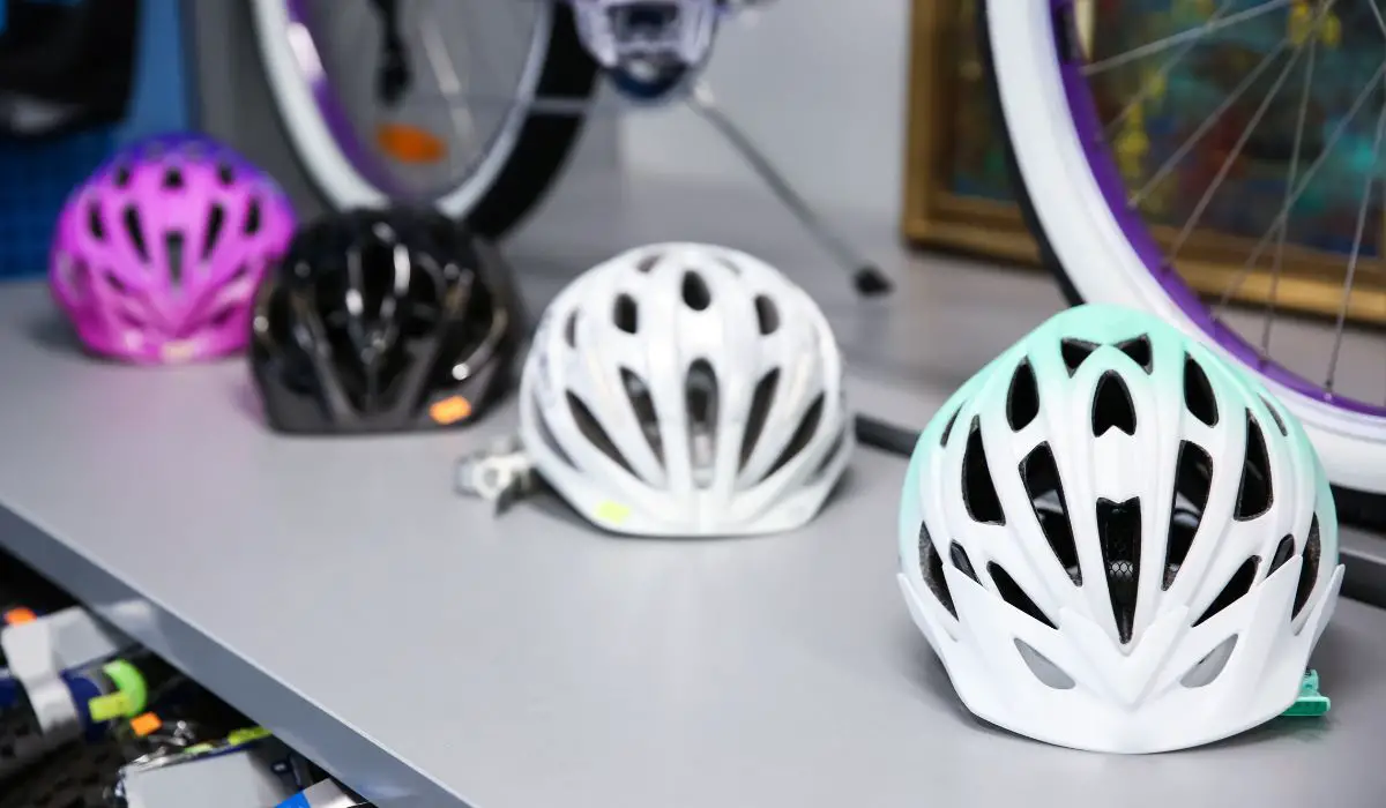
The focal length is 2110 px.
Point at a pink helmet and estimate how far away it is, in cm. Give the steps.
Position in the image: (168, 251)
Edges: (76, 329), (259, 171)
Apparent size = sqrt((259 - 76)**2 + (329 - 171)**2) = 242 px
Actual size ~ 18.8 cm
Depth = focal length * actual size / apparent size = 2110 * 18.8 / 242 = 163.9 cm
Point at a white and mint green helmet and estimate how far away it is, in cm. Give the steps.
Position in the image: (1120, 538)
Edges: (970, 380), (1282, 709)
Apparent size = sqrt((1282 - 970)**2 + (709 - 380)**2) = 453 px
Actual size ~ 22.7 cm
Depth = focal length * actual size / apparent size = 2110 * 22.7 / 453 = 105.7 cm
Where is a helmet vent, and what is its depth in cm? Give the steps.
Position in the image: (1122, 559)
Edges: (1117, 502), (1125, 642)
Apparent size = sqrt((1125 - 1117)**2 + (642 - 502)**2) = 140 px
Actual size ~ 7.1 cm
Depth = focal length * actual size / apparent size = 2110 * 7.1 / 140 = 107.0 cm
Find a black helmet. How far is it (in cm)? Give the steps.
Position in the image: (384, 326)
Edges: (251, 353), (518, 298)
Apparent size = sqrt((518 - 251)**2 + (353 - 298)**2) = 273 px
Actual size ~ 19.0 cm
Depth = focal length * actual size / apparent size = 2110 * 19.0 / 273 = 146.8 cm
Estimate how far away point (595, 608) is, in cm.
119.6
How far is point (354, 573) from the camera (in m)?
1.250
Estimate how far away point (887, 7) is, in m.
2.145
